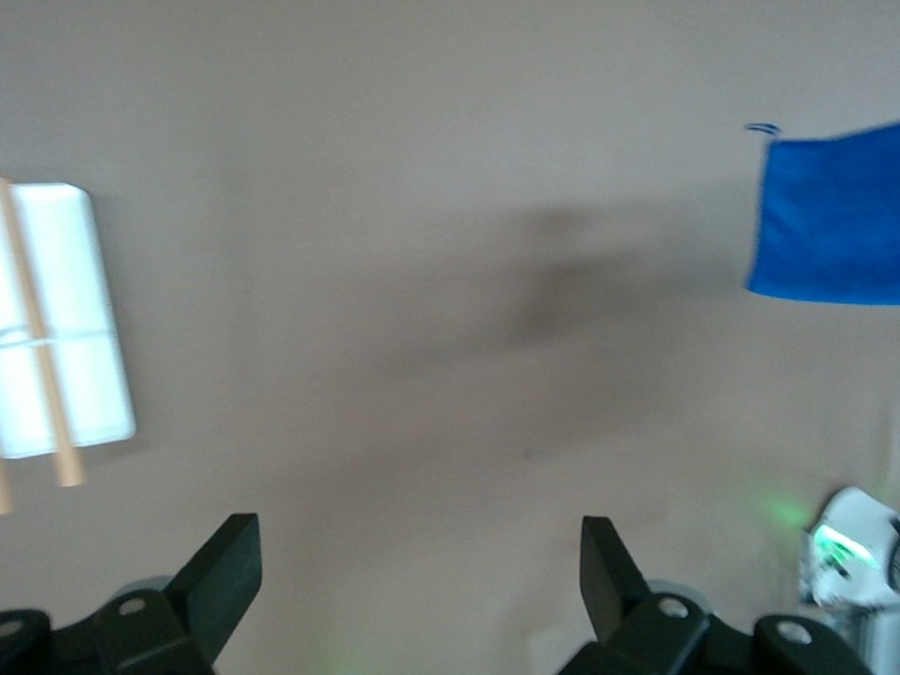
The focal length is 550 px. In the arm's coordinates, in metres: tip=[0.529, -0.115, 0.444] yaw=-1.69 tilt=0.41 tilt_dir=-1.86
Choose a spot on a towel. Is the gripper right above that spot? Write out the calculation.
Towel: pixel (830, 196)
Spot straight below the gripper: (277, 343)
Gap right in the picture ≈ 0.403 m
Gap up in the picture ≈ 0.131 m
Picture right, in the arm's axes = (cos(yaw), sin(yaw)) = (cos(-1.69), sin(-1.69)) = (-0.119, -0.993)
Picture up, in the arm's axes = (-sin(yaw), cos(yaw)) = (0.993, -0.119)
Move = gap right · picture right + gap up · picture up = 0.403 · (-0.119, -0.993) + 0.131 · (0.993, -0.119) = (0.082, -0.416) m
Target = tip + move = (0.529, -0.115) + (0.082, -0.416) = (0.611, -0.531) m
Distance to move = √(0.082² + (-0.416)²) = 0.424 m
Lined up (within 0.02 m)? 0.424 ≥ 0.02, so no
